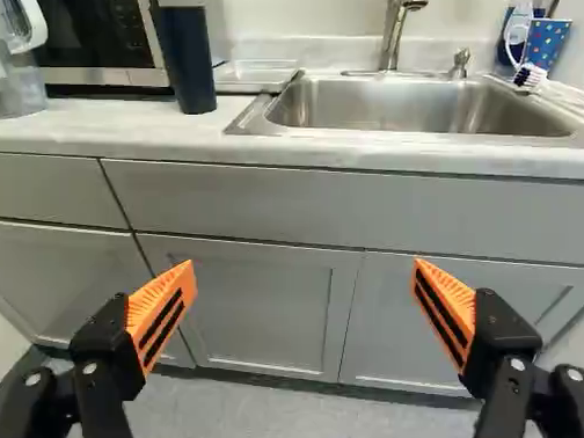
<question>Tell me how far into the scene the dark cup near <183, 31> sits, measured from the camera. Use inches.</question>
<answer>16.5 inches.</answer>
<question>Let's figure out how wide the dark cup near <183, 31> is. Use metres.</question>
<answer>0.073 metres.</answer>
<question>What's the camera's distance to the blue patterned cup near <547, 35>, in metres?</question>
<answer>0.599 metres.</answer>
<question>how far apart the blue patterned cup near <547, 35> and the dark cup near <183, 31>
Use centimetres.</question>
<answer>77.1 centimetres.</answer>
